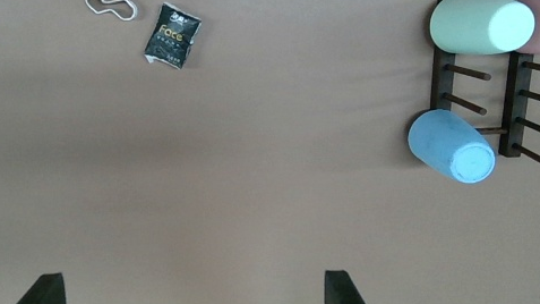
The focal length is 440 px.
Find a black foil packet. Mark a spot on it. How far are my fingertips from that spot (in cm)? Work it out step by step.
Where the fingertips would meet: pixel (195, 278), depth ≈ 16.4 cm
Black foil packet: pixel (171, 35), depth ≈ 58.2 cm
Ahead = object depth − fingertip depth = 58.2 − 16.4 = 41.8 cm
Right of the fingertips ≈ -6.0 cm
Down from the fingertips ≈ -17.0 cm
Total distance = √(ahead² + right² + down²) = √(41.8² + (-6.0)² + (-17.0)²) = 45.5 cm
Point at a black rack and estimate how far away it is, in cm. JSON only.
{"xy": [515, 106], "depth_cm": 60.8}
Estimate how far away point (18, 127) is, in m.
0.635
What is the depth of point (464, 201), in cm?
65.8
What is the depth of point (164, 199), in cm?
66.1
